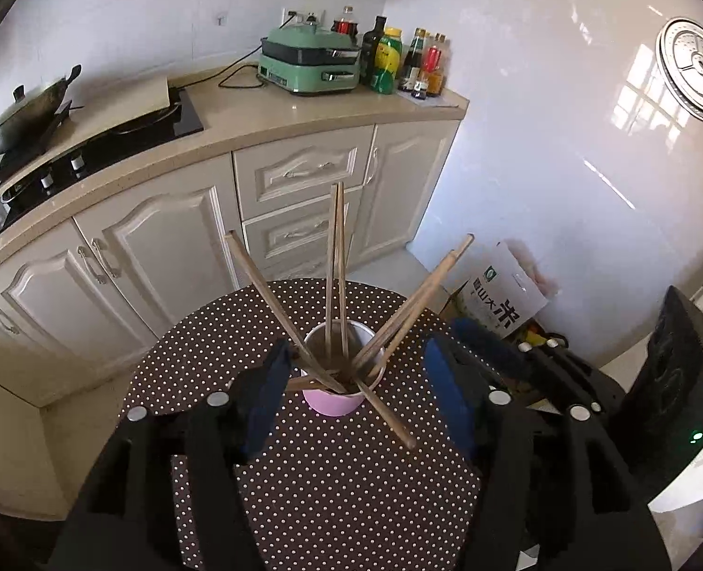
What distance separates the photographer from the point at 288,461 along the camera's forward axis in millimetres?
285

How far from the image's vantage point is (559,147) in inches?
24.92

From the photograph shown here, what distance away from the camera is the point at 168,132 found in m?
0.499

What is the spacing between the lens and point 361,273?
133.4 cm

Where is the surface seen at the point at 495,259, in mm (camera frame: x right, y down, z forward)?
(477, -83, 879)

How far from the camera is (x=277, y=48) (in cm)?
61.3

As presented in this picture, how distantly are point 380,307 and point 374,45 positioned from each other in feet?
2.763

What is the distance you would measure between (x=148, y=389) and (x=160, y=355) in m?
0.052

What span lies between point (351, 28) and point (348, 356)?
3.554ft

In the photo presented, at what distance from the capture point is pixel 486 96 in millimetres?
752

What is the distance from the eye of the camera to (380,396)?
13.79 inches

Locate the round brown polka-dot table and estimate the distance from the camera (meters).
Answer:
(338, 496), 0.268 meters

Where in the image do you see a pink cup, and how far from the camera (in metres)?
(335, 400), 0.257 metres

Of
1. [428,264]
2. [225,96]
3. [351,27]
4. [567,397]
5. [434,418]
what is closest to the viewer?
[567,397]

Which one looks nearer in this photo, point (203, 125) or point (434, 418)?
point (434, 418)

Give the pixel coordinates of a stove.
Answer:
(97, 142)

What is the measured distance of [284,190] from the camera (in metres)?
0.723

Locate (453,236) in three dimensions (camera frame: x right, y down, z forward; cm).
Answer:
(43.6, -20.7, 117.7)

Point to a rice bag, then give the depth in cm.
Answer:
[503, 293], 87.1 cm

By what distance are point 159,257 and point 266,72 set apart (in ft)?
2.064
